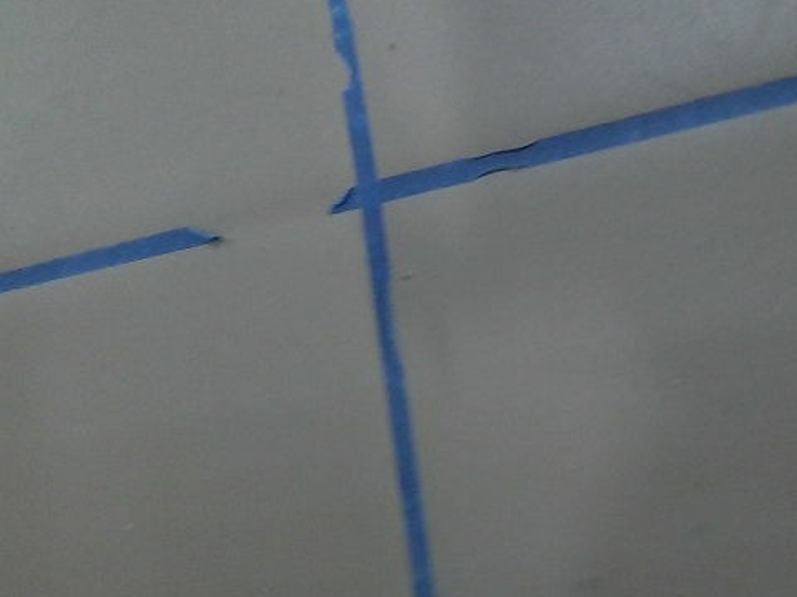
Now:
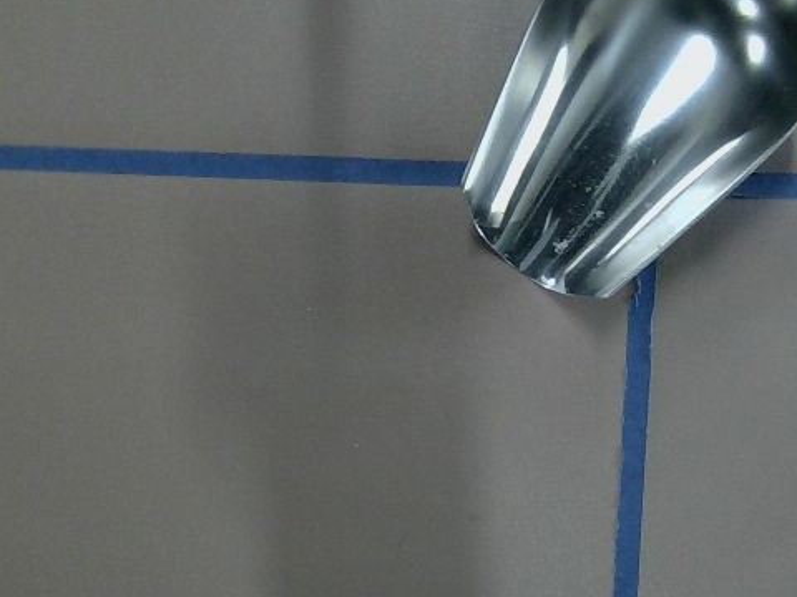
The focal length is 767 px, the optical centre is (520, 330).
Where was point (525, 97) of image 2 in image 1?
out of view
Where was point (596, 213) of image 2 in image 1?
out of view
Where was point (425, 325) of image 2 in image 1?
out of view
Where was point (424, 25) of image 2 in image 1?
out of view
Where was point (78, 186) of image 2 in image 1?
[793, 119]
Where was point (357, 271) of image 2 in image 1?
out of view
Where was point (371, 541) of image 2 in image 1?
out of view
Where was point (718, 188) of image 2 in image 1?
out of view
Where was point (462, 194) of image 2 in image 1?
out of view
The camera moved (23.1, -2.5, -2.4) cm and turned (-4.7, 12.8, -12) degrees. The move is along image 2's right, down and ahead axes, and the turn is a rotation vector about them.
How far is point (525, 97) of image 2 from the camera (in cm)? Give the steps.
Match in image 1: out of view, so can't triangulate
Depth ≈ 28.1 cm
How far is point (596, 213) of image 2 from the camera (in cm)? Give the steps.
Match in image 1: out of view, so can't triangulate
Depth ≈ 28.8 cm
